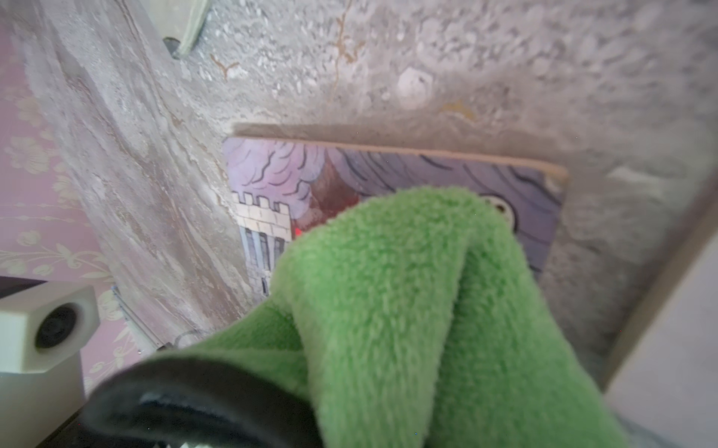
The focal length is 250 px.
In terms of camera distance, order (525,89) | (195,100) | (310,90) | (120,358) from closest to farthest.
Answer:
(525,89) → (310,90) → (195,100) → (120,358)

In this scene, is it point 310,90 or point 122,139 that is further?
point 122,139

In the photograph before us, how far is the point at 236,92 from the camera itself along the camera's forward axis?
0.376 ft

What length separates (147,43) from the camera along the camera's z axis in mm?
143

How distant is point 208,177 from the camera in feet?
0.494

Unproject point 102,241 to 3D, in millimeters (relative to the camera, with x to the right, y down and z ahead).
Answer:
(-393, 30, 386)

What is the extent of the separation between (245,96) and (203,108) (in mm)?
36

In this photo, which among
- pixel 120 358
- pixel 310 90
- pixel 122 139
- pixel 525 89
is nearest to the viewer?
pixel 525 89

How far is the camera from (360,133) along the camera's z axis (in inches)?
3.41

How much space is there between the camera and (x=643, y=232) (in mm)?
56

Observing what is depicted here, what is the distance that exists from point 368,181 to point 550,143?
0.050m

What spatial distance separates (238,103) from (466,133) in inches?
3.97

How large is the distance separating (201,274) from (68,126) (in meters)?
0.261

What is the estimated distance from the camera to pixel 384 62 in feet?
0.248

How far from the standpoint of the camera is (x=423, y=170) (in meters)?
0.075

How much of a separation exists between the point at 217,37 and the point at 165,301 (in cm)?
28.7

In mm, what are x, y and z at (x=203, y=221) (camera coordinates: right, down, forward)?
(-104, 0, 171)

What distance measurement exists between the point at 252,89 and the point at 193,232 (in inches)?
4.84

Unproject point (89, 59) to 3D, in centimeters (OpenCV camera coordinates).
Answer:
(-20.9, -11.7, 19.5)

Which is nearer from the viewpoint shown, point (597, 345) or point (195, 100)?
point (597, 345)

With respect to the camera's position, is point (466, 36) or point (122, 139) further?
point (122, 139)

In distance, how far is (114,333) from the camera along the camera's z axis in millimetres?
512

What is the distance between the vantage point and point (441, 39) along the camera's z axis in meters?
0.066
